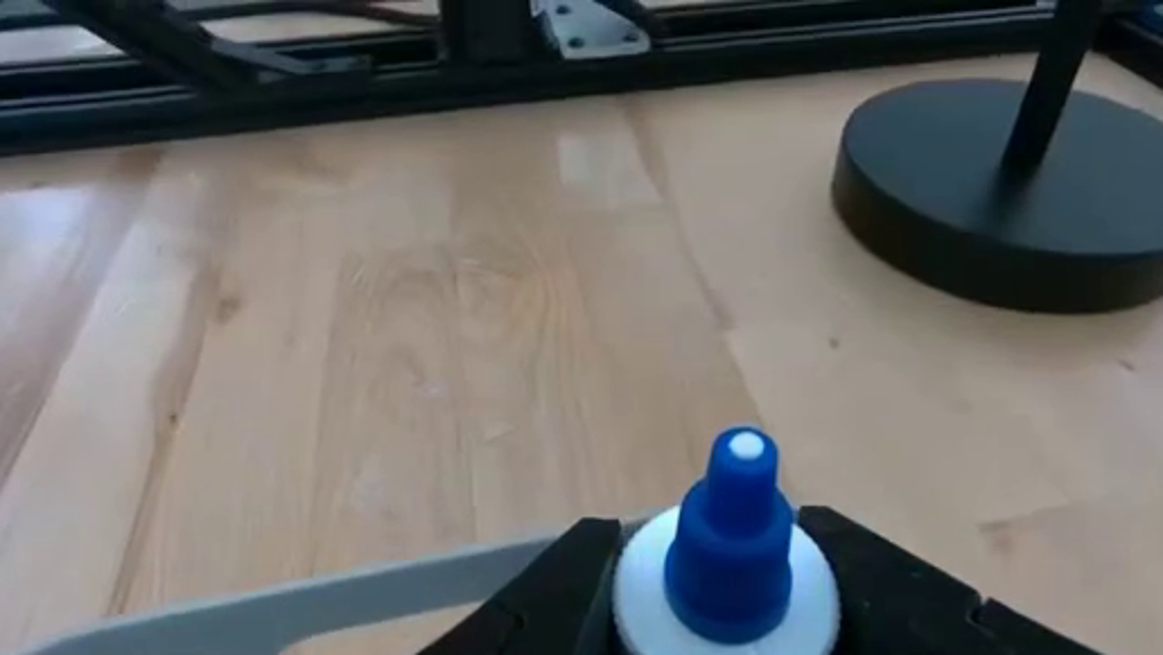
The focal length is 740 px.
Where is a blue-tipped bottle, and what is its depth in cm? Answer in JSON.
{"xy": [721, 592], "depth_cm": 7.6}
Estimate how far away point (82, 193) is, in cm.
31.2
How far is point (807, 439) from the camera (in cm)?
22.3
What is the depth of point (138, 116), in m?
0.340
